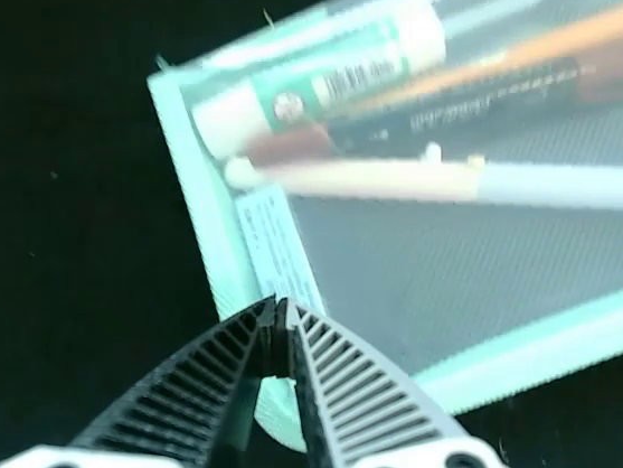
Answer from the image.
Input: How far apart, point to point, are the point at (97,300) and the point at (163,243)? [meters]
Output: 0.031
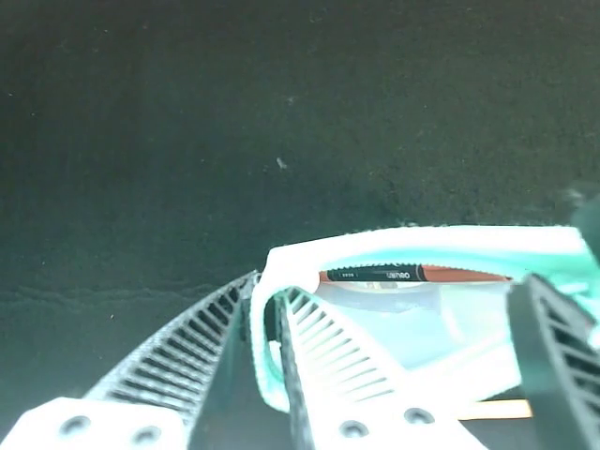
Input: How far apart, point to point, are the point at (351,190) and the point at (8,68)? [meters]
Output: 0.239
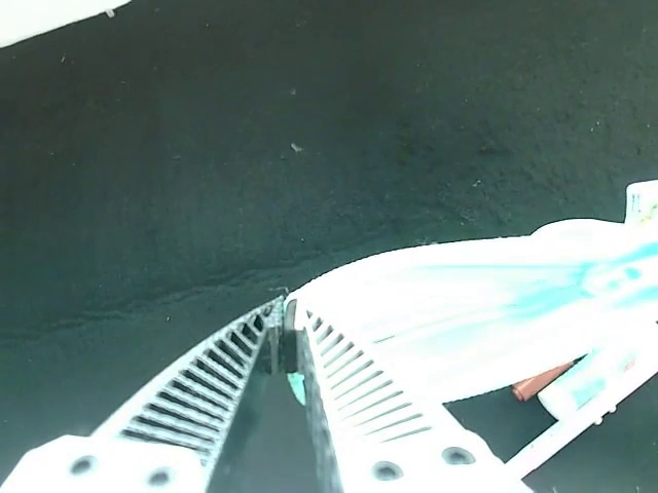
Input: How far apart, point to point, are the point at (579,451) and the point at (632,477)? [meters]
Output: 0.034
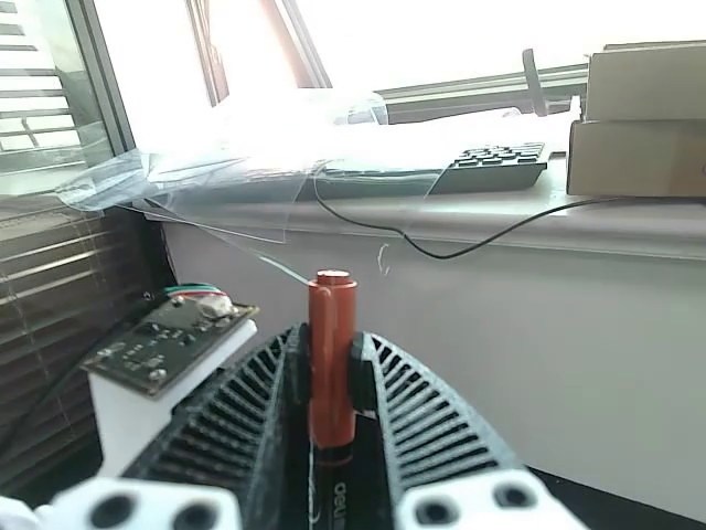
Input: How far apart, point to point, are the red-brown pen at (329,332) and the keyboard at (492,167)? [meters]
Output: 0.297
